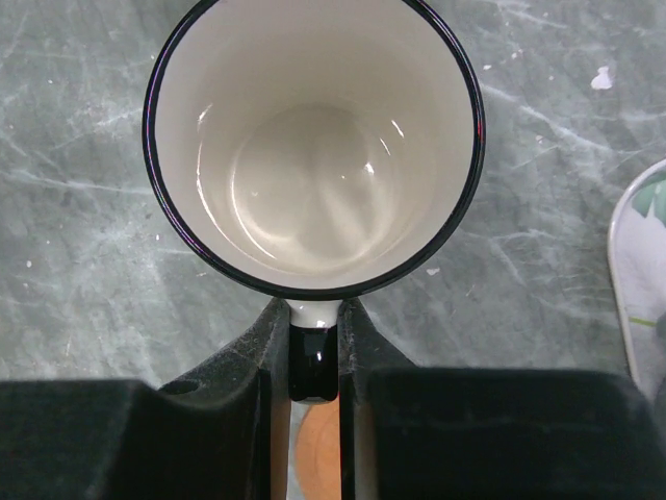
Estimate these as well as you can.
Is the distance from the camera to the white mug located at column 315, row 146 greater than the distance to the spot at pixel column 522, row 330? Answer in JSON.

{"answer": false}

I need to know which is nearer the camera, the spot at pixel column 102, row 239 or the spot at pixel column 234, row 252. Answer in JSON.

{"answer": "spot at pixel column 234, row 252"}

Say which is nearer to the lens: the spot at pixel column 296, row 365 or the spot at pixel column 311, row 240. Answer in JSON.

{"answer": "spot at pixel column 296, row 365"}

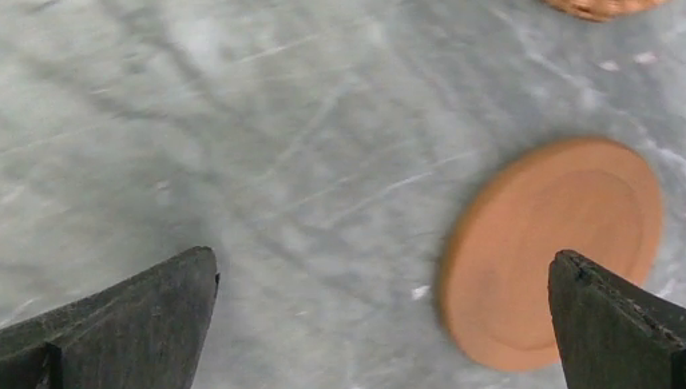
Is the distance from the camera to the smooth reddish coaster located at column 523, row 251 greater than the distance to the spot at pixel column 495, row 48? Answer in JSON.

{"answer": true}

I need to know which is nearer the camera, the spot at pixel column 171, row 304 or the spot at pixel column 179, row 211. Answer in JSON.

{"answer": "spot at pixel column 171, row 304"}

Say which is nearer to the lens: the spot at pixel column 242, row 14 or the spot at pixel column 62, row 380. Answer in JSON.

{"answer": "spot at pixel column 62, row 380"}

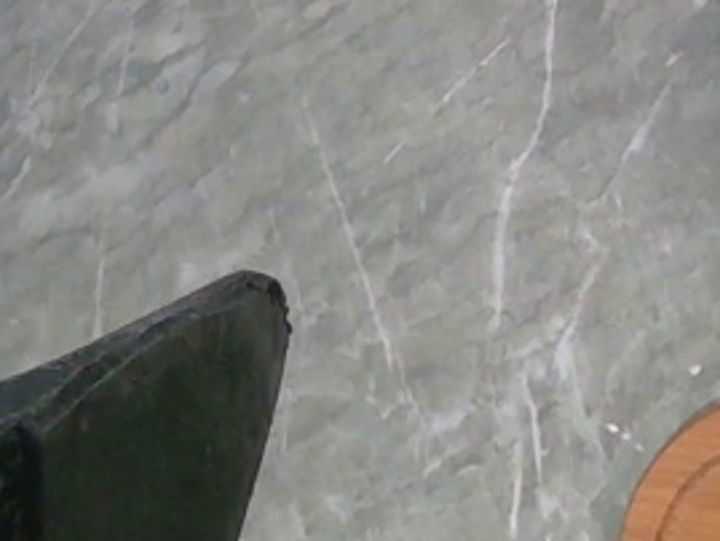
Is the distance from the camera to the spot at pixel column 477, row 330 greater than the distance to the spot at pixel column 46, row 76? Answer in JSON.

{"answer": false}

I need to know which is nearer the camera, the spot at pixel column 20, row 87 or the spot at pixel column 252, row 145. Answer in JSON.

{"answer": "spot at pixel column 252, row 145"}

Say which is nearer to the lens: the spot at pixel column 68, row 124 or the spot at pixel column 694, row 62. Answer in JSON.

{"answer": "spot at pixel column 694, row 62"}

